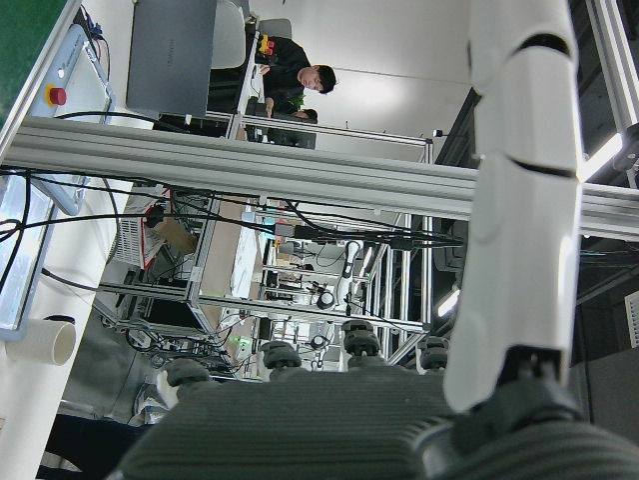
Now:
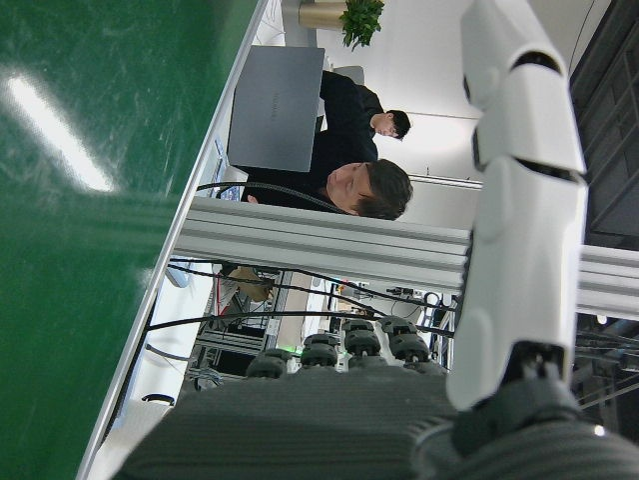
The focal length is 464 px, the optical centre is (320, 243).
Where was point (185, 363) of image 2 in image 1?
[92, 294]
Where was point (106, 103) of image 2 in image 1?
out of view
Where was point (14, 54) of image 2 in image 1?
out of view
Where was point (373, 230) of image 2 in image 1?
[203, 143]
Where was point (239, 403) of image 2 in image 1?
on the gripper
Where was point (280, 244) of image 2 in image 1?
[125, 155]
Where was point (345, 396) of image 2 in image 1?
on the gripper
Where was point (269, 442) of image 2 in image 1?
on the gripper
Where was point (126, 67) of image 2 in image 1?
out of view
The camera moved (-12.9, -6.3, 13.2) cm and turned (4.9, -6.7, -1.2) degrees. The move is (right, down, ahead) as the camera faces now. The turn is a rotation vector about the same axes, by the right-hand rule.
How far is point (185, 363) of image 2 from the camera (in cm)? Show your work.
Match in image 1: (92, 294)
Lens distortion: small
With the camera's turn undone = (92, 294) rotated by (-4.9, 6.7, 1.2) degrees = (152, 327)
Disparity in y = 327 − 363 = -36 px
Pixels from centre = 327 − 243 = 84 px
Depth = (focal length × move down − pixels from centre × move ahead) / disparity = (464 × (-6.3) − 84 × 13.2) / (-36) = (-2923.2 − 1108.8) / (-36) = -4032 / (-36) = 112.0 cm
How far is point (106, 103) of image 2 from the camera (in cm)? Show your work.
Match in image 1: out of view, so can't triangulate
Depth ≈ 21.5 cm
